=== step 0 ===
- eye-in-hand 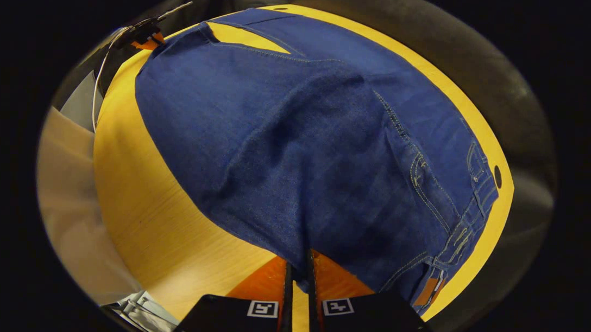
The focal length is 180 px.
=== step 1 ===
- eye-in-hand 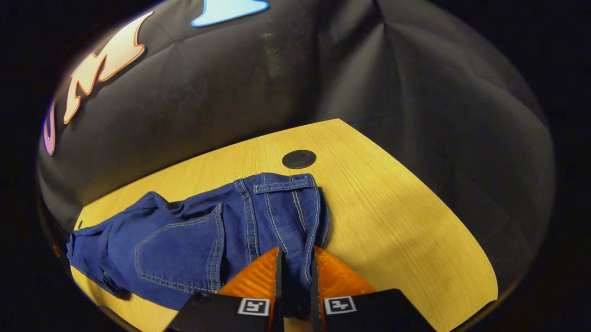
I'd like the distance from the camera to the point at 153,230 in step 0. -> 13.1 cm
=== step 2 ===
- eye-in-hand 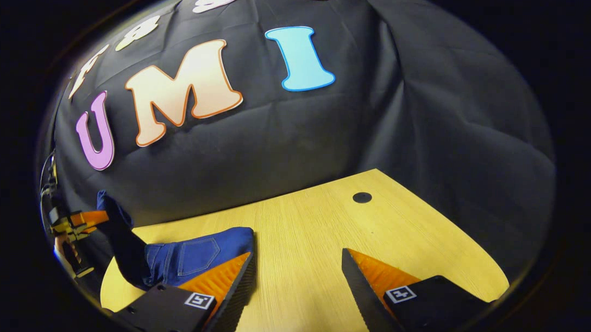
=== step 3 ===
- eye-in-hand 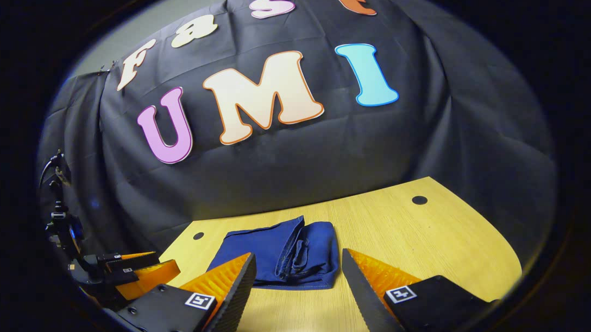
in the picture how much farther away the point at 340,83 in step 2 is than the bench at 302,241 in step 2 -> 11.7 cm
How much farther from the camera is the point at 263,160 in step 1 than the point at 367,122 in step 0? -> 14.9 cm
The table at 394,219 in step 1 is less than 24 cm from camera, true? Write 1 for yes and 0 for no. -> 1
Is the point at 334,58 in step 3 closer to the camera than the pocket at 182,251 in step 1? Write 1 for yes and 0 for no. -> 0
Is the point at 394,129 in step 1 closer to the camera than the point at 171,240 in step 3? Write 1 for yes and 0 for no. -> 1
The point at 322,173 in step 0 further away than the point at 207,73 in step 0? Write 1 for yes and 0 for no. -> 0
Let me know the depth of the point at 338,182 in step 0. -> 13.8 cm
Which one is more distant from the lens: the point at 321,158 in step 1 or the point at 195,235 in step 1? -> The point at 321,158 in step 1
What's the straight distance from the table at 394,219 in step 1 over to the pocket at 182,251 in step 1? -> 21.9 cm
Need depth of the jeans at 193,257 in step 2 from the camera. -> 31.2 cm
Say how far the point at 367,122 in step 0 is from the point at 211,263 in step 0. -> 21.2 cm
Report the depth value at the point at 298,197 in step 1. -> 17.4 cm
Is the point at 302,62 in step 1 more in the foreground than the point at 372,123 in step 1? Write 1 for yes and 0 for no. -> 1
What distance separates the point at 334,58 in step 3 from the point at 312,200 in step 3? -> 60.1 cm
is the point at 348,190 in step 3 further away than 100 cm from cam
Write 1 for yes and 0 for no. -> 0
